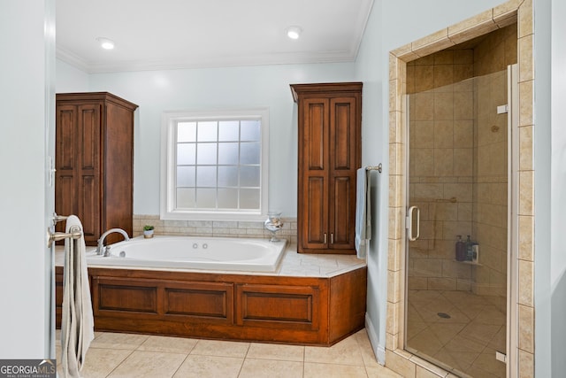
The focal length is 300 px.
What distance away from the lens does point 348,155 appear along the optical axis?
9.43 feet

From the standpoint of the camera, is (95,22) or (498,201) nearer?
(498,201)

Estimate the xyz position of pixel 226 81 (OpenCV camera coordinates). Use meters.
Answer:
(-0.65, -1.24, 3.51)

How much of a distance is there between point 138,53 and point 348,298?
332 cm

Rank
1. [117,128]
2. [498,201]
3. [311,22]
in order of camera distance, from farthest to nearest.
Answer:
[117,128] → [311,22] → [498,201]

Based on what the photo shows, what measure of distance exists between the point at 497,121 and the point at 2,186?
2.04m

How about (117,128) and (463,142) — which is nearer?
(463,142)

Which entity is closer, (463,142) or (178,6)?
(463,142)

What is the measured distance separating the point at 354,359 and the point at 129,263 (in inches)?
73.2

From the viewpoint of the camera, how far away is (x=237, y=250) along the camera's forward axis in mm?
3285

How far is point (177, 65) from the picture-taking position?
354 cm

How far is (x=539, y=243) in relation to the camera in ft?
4.38

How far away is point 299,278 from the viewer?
2256mm

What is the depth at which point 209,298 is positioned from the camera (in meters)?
2.34

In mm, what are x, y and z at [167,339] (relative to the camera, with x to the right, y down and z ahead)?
(-893, 1163, 2352)

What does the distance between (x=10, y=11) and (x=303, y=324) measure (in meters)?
2.24

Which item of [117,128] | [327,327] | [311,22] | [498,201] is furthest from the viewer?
[117,128]

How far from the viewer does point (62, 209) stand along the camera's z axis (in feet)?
10.4

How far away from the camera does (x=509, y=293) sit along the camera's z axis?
1543 mm

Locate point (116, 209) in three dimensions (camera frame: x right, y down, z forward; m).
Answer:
(-1.83, 0.22, 3.33)

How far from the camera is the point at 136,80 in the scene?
3.63 m

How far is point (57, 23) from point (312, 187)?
275 centimetres

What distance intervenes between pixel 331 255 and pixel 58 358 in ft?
7.18
